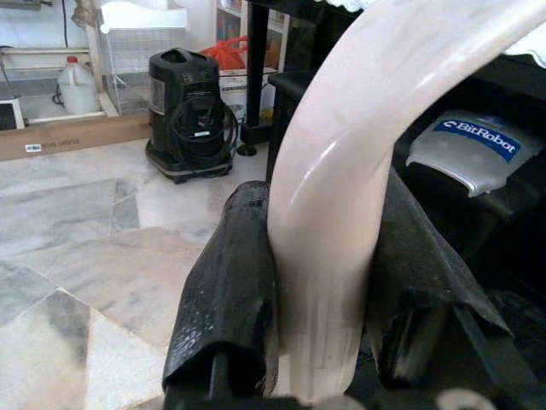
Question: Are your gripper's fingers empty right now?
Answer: No, they are holding a pale, curved object.

Question: Please tell me the depth of pixel column 84, row 389 as seen from the camera.
Answer: 27.0 inches.

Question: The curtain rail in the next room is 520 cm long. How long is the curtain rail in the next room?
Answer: 520 cm

Question: How much more depth does pixel column 83, row 271 have than pixel column 434, row 143?
Answer: 10.0 inches.

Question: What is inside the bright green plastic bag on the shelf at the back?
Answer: The bag is red, not green.

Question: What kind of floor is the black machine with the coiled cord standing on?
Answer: It is standing on a floor of pale, marble-look tiles in white, grey and beige.

Question: is pixel column 524, row 169 further away than 60 inches from cam
Answer: No.

Question: Depth estimate for the grey case near column 466, row 154, please.
Answer: 24.8 inches.

